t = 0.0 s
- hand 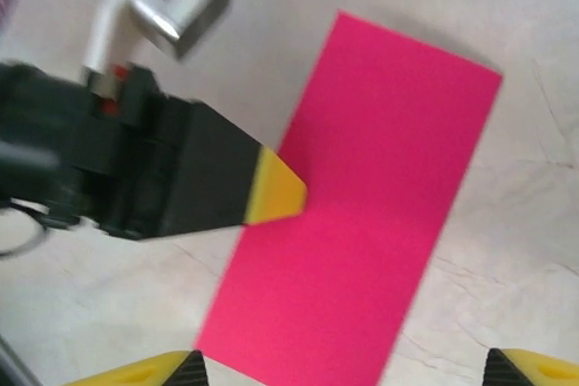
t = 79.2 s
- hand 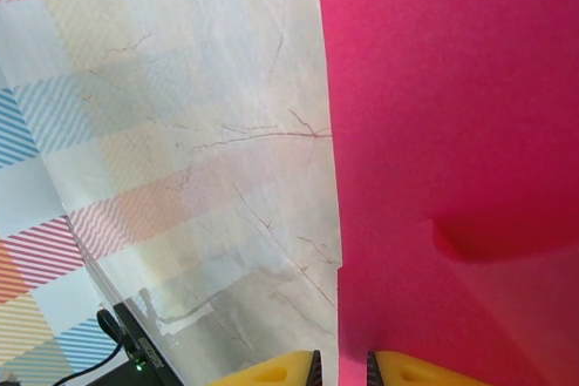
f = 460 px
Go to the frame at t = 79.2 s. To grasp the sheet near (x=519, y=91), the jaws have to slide right.
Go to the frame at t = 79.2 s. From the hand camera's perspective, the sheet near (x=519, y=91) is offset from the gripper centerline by 6 centimetres up.
